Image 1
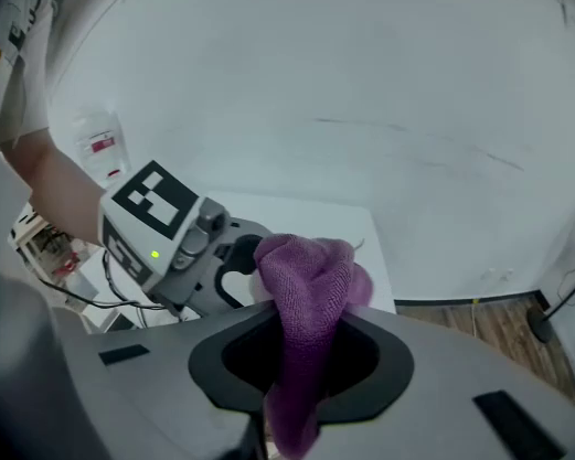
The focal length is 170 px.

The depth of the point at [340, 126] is 48 centimeters.
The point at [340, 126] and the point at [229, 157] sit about 46 centimeters from each other.
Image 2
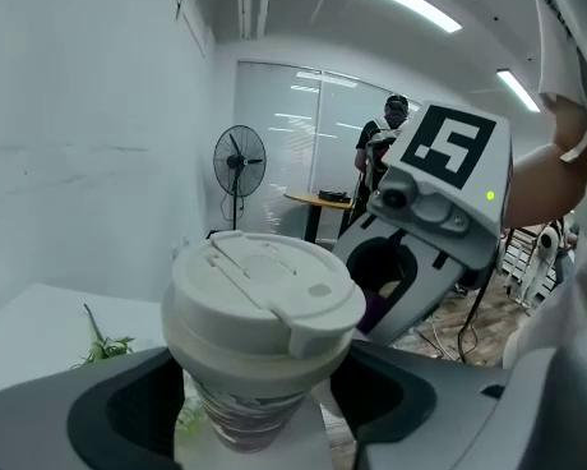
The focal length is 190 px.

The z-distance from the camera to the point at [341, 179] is 273 centimeters.
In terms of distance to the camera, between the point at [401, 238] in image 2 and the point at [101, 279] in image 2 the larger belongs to the point at [101, 279] in image 2.
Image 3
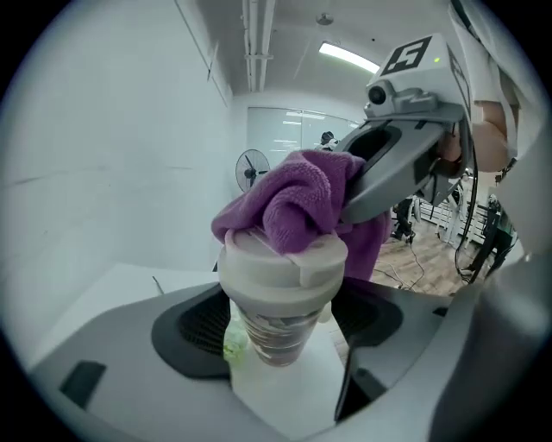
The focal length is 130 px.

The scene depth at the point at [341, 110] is 222 centimeters.
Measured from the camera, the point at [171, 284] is 25 centimeters away.
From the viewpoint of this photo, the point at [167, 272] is 29 centimeters away.
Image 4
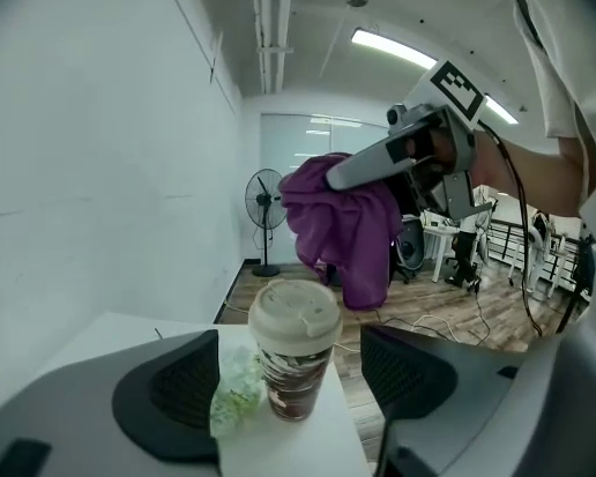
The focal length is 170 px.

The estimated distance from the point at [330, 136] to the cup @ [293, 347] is 299 centimeters.
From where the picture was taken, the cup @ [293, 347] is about 12 centimeters away.
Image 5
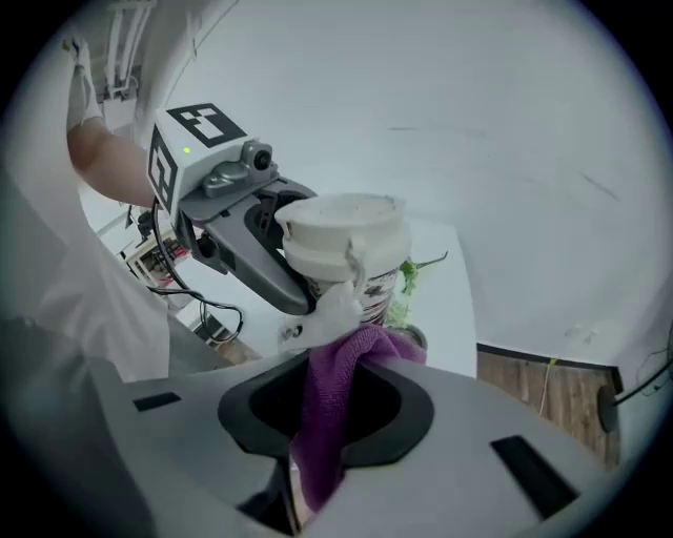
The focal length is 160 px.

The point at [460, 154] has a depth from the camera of 36 centimeters.
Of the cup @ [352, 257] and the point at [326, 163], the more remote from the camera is the point at [326, 163].
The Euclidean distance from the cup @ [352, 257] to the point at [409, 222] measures 55 centimeters.
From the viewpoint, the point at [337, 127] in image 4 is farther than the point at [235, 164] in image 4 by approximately 46 centimeters.
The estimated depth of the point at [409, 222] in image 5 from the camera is 54 centimeters.
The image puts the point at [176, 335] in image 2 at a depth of 8 centimeters.
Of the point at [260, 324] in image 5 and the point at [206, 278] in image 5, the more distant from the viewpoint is the point at [206, 278] in image 5.
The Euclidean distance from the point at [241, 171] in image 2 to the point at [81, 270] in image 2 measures 194 centimeters.
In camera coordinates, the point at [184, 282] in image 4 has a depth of 85 centimeters.
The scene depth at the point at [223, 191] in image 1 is 76 centimeters.
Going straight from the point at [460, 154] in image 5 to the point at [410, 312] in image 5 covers 51 centimeters.
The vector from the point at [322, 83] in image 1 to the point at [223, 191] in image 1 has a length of 61 centimeters.
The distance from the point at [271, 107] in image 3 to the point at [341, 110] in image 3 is 160 centimeters.
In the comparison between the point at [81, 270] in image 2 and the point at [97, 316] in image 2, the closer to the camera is the point at [97, 316] in image 2.
